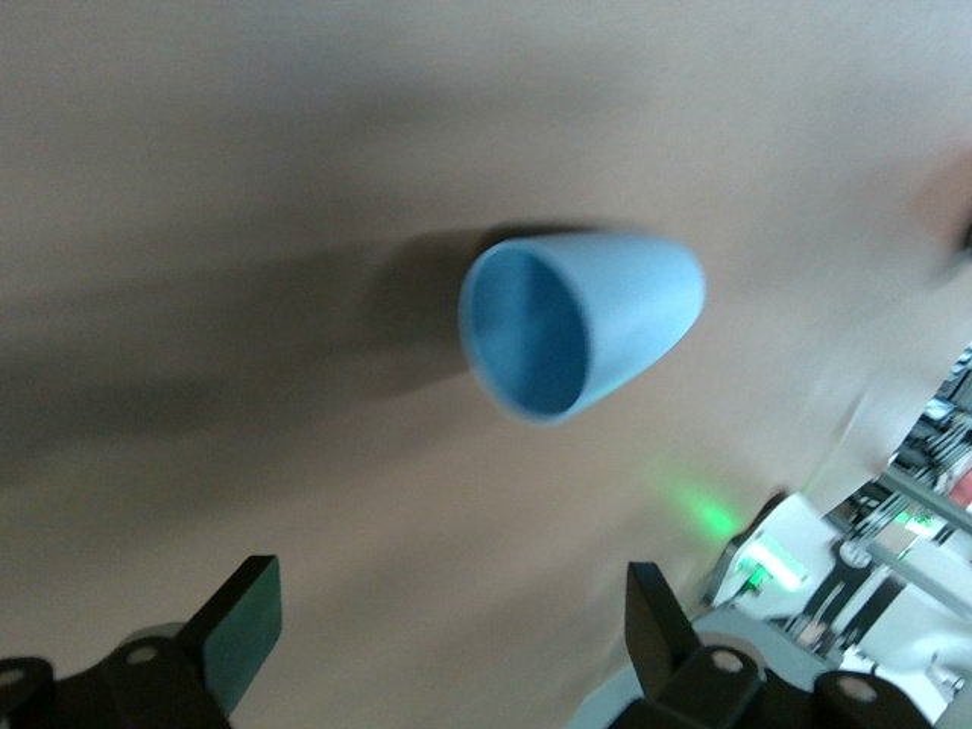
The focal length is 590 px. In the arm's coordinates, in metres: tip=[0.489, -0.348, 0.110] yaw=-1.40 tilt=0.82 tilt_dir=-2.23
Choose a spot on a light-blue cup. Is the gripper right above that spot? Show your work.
Light-blue cup: pixel (615, 315)
Where the gripper would land: (290, 380)
Error right in the image ≈ 0.114 m
Error up in the image ≈ 0.022 m
Image right, in the arm's axes = (cos(yaw), sin(yaw)) = (cos(-1.40), sin(-1.40)) = (0.170, -0.985)
Image up, in the arm's axes = (-sin(yaw), cos(yaw)) = (0.985, 0.170)
Move = error right × image right + error up × image up = 0.114 × (0.170, -0.985) + 0.022 × (0.985, 0.170) = (0.041, -0.109) m
Goal = tip + move = (0.489, -0.348) + (0.041, -0.109) = (0.530, -0.457) m
Length of the move = √(0.041² + (-0.109)²) = 0.116 m
Lined up (within 0.02 m)? 0.116 ≥ 0.02, so no
